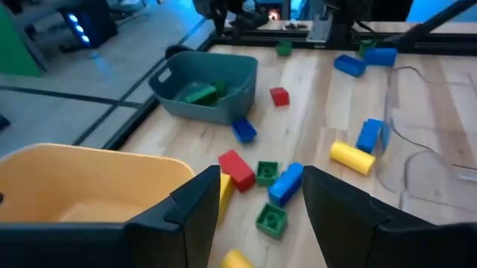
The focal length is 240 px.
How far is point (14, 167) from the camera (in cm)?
30.8
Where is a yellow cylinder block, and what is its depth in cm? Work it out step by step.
Location: (345, 153)
Edges: (347, 166), (355, 148)
Size in the image = sqrt((355 - 347)^2 + (166 - 148)^2) = 20 px
True size: about 3.0 cm
Distance from the camera = focal length * true size / size in the image = 240 * 3.0 / 20 = 36.0 cm
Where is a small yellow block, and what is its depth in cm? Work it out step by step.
Location: (226, 179)
Edges: (224, 214), (227, 174)
Size in the image = sqrt((227 - 224)^2 + (214 - 174)^2) = 40 px
True size: about 5.8 cm
Distance from the camera = focal length * true size / size in the image = 240 * 5.8 / 40 = 34.8 cm
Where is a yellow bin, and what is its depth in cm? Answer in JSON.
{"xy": [101, 208], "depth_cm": 37.2}
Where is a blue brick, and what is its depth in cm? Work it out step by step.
Location: (287, 184)
Edges: (271, 202), (302, 166)
Size in the image = sqrt((302 - 271)^2 + (202 - 166)^2) = 48 px
True size: about 7.0 cm
Distance from the camera = focal length * true size / size in the image = 240 * 7.0 / 48 = 35.0 cm
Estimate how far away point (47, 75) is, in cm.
295.6
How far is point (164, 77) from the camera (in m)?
0.524
